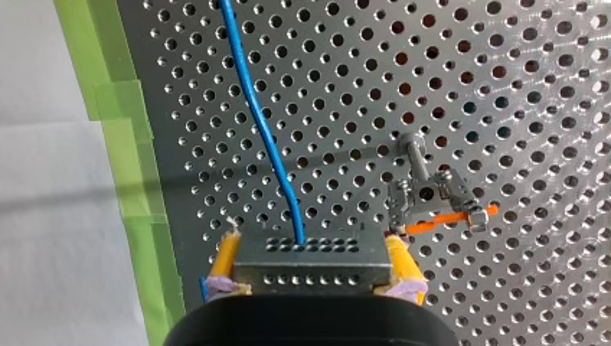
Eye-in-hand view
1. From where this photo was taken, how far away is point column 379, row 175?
31.6 cm.
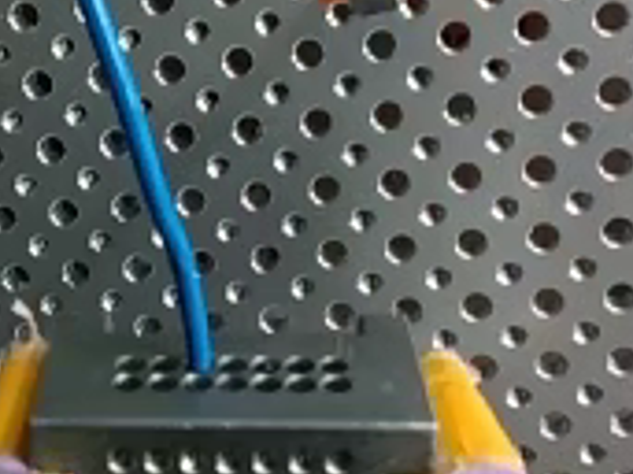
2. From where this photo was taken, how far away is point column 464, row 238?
33.1 cm.
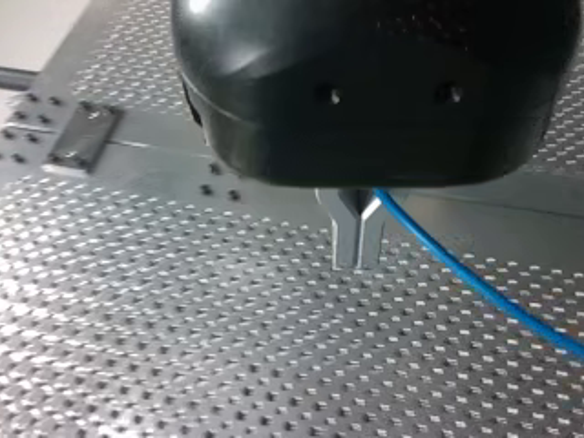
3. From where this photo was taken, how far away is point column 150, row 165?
60.4 cm.
